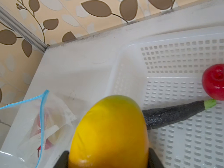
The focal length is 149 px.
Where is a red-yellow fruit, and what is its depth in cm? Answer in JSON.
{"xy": [109, 144], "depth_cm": 7.4}
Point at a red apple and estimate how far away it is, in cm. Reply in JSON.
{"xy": [222, 81], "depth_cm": 25.6}
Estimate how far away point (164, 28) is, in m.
0.451
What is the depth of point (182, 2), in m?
0.474
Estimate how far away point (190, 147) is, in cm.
27.9
